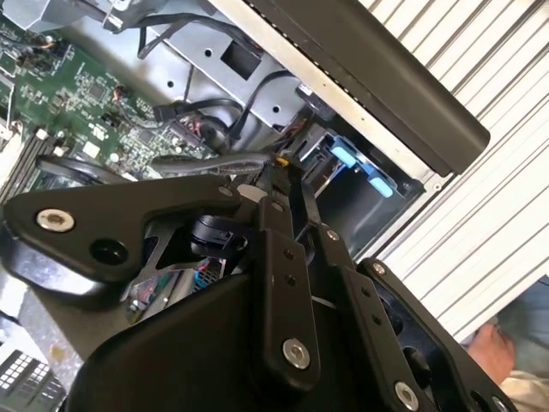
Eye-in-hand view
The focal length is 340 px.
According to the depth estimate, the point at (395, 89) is 17.7 cm from the camera.
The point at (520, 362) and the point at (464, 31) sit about 66.2 cm from each other.
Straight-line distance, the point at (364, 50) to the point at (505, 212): 32.0 cm.
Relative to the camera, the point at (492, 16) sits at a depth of 31.5 cm.
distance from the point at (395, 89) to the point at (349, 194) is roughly 12.9 cm
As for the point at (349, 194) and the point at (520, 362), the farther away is the point at (520, 362).
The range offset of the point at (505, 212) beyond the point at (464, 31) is 6.6 cm.
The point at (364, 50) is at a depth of 17.0 cm.
